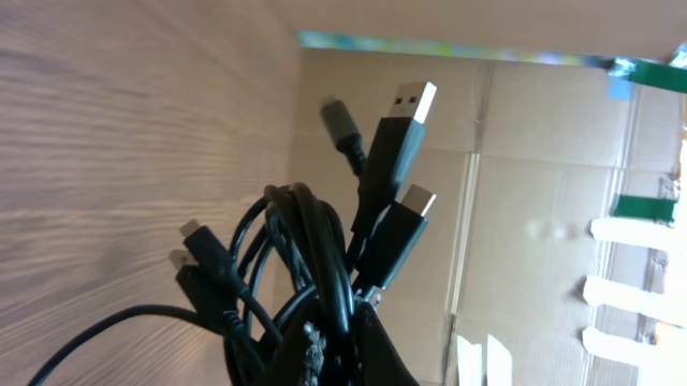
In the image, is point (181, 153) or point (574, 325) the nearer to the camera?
point (181, 153)

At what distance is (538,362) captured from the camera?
0.78 m

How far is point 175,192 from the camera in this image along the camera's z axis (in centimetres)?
44.6

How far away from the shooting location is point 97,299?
0.34 metres

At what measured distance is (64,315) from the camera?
0.31 m

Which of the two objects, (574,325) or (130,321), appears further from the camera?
(574,325)

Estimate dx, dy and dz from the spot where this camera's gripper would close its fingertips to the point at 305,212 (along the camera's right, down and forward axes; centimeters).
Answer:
(-1.0, -2.8, 0.7)

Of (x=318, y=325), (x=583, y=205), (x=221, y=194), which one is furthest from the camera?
(x=583, y=205)

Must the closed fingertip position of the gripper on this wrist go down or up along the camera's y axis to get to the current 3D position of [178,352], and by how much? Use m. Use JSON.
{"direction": "down", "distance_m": 0.193}

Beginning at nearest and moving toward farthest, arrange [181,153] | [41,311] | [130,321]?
1. [41,311]
2. [130,321]
3. [181,153]

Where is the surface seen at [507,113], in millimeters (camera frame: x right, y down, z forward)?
(366, -181, 781)

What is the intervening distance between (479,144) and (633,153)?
0.32 m

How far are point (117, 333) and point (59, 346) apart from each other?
0.223 ft

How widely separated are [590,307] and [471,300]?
252 millimetres

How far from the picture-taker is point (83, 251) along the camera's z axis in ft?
1.06

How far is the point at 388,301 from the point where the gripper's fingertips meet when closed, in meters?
0.79

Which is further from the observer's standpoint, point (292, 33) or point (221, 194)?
point (292, 33)

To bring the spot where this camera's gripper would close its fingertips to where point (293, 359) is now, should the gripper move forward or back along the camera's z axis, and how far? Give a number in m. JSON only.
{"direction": "back", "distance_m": 0.033}

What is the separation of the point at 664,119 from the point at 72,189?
3.329ft

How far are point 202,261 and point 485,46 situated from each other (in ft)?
2.64

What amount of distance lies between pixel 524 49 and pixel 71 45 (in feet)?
2.60

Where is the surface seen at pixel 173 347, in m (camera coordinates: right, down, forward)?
(-0.238, 0.215, 0.482)

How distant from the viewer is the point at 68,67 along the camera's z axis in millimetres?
288

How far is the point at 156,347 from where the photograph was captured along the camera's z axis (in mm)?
445

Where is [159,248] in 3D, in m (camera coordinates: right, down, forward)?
(-0.229, 0.068, 0.429)

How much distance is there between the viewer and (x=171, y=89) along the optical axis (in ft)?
1.36

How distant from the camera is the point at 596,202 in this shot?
753 mm
